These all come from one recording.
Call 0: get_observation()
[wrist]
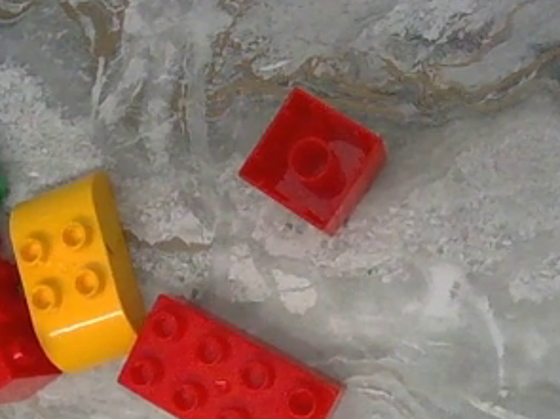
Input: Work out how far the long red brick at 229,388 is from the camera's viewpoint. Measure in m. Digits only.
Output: 0.221
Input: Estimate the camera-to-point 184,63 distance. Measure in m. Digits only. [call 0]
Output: 0.261
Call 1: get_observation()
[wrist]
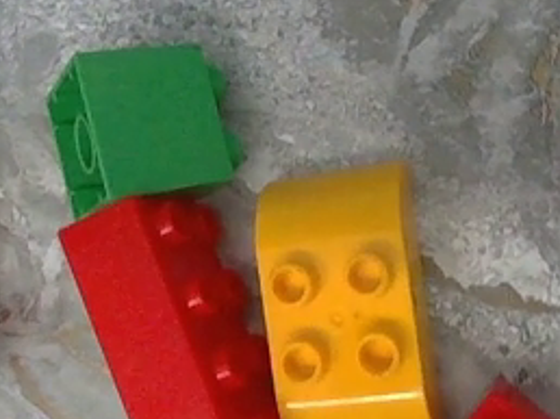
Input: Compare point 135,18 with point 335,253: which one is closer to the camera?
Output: point 335,253
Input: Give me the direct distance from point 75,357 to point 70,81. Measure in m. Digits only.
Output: 0.069
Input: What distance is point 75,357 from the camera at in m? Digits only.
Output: 0.214
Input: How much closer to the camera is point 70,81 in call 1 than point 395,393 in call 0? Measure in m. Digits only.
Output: 0.036
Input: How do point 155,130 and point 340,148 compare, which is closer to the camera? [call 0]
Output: point 340,148
